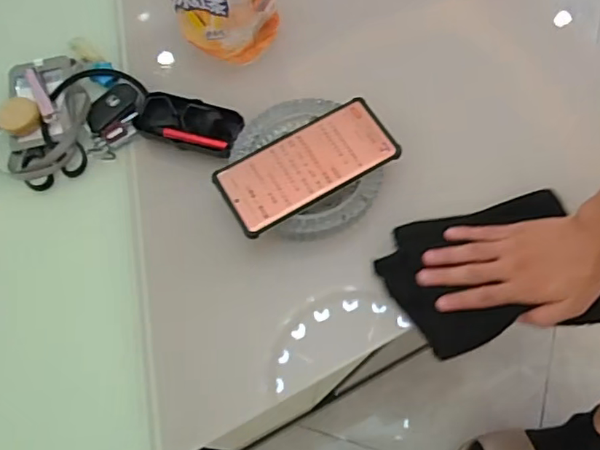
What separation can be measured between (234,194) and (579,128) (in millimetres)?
1082

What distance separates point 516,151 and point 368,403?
2.489 feet

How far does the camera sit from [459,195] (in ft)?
4.486

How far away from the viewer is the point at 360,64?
1.489 m

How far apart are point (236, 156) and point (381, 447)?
0.578 meters

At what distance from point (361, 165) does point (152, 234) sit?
0.716 ft

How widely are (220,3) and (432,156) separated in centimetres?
99.8

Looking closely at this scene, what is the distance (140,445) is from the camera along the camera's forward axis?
2.025 feet

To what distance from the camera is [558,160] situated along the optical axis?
129.8 centimetres

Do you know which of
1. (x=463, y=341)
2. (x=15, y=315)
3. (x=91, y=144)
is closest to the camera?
(x=463, y=341)

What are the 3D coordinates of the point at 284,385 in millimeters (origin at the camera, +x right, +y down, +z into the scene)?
(-14, 149, 512)

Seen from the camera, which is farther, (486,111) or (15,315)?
(486,111)

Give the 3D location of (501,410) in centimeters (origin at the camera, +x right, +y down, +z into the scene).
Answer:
(33.1, 30.5, 88.6)

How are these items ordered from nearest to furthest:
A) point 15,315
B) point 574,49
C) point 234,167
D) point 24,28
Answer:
point 234,167
point 15,315
point 24,28
point 574,49

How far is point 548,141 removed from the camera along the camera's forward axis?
1300mm

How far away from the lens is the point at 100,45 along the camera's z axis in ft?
2.916

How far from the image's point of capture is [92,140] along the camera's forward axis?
1.931 feet

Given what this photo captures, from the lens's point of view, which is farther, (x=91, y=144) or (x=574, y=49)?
(x=574, y=49)

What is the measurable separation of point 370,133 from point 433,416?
565 millimetres

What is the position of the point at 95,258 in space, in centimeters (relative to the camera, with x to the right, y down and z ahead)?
(-25.5, 4.2, 70.2)

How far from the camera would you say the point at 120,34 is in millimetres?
889

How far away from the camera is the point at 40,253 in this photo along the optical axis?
69.6 cm

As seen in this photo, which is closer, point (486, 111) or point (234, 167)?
point (234, 167)
